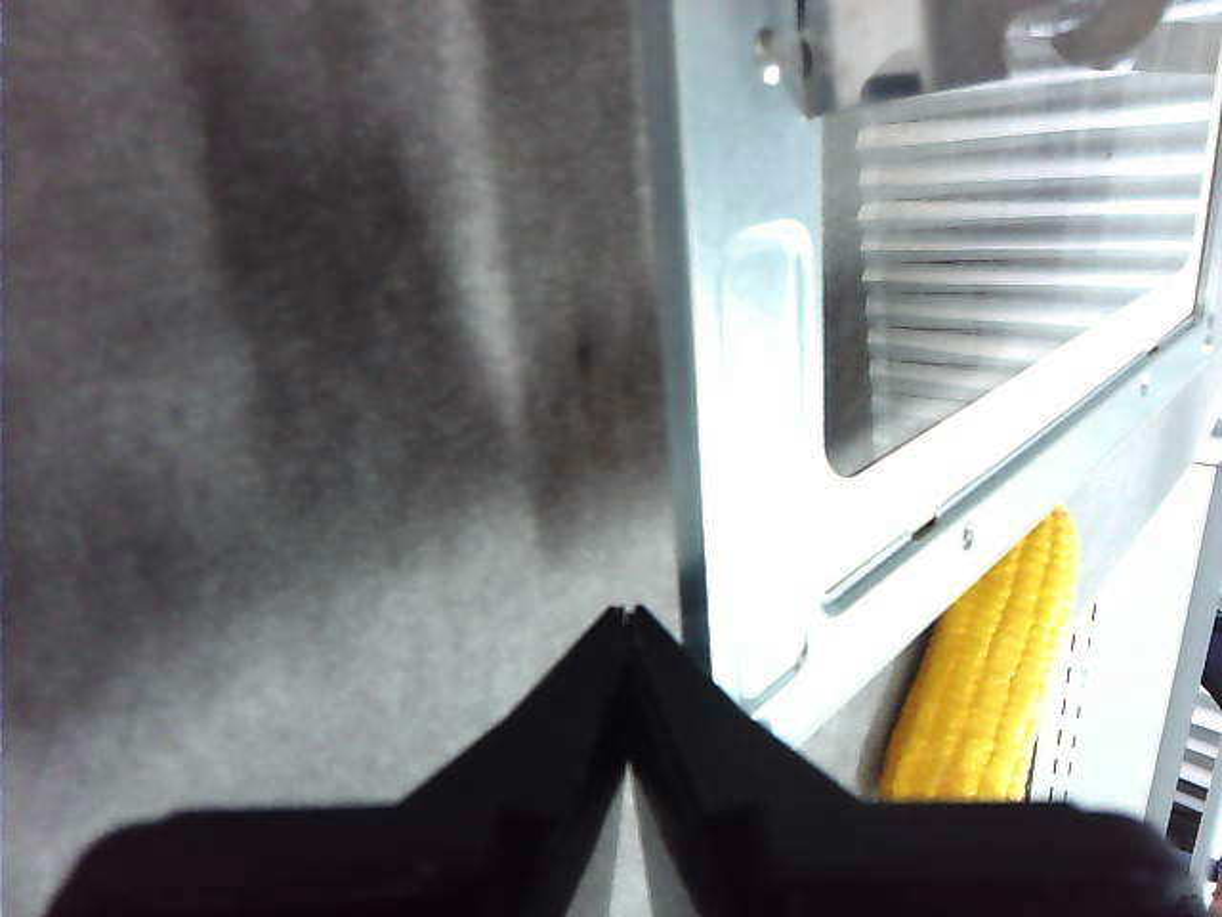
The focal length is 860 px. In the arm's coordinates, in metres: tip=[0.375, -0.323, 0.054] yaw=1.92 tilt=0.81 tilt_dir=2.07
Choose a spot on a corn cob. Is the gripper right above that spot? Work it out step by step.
Corn cob: pixel (982, 658)
Going straight down, the gripper lands at: (477, 596)
Gap right in the image ≈ 0.185 m
Gap up in the image ≈ -0.075 m
Image right, in the arm's axes = (cos(yaw), sin(yaw)) = (cos(1.92), sin(1.92)) = (-0.342, 0.940)
Image up, in the arm's axes = (-sin(yaw), cos(yaw)) = (-0.940, -0.342)
Move = gap right × image right + gap up × image up = 0.185 × (-0.342, 0.940) + (-0.075) × (-0.940, -0.342) = (0.007, 0.200) m
Goal = tip + move = (0.375, -0.323) + (0.007, 0.200) = (0.382, -0.123) m
Distance to move = √(0.007² + 0.200²) = 0.200 m
Lined up (within 0.02 m)? 0.200 ≥ 0.02, so no
